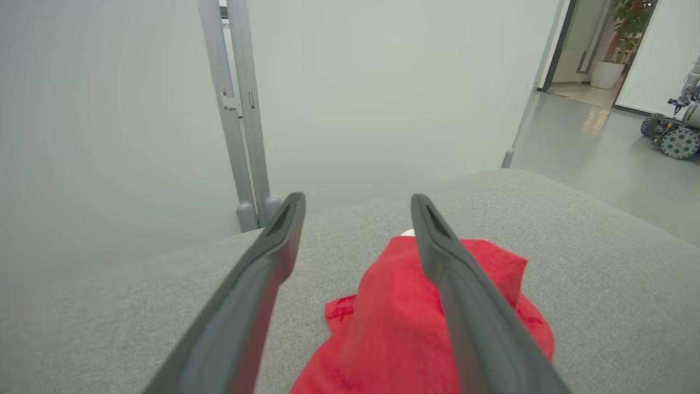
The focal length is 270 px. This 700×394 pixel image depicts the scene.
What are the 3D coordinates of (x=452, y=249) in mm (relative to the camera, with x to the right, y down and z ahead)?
(30, 18, 77)

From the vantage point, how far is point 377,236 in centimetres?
38.4

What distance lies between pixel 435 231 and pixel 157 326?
0.290 metres

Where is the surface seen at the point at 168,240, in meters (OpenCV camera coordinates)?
(-0.429, 0.127, 0.622)

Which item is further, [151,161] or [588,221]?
[151,161]

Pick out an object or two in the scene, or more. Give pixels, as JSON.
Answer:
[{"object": "garment", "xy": [394, 334]}, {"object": "wheeled machine", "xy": [675, 134]}]

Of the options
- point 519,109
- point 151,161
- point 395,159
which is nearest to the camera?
point 151,161

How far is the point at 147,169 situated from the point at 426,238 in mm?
632

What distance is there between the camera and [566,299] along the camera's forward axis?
0.293 m

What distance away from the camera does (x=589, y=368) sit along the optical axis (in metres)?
0.228

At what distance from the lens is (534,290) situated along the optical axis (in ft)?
0.993

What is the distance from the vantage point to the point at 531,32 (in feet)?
2.530

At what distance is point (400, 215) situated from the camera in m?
0.438

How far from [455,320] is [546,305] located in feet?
1.005

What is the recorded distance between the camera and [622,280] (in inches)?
12.65

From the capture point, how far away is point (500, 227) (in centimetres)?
41.1

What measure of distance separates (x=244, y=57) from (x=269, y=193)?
314 millimetres

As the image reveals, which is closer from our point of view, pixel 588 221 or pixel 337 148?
pixel 588 221
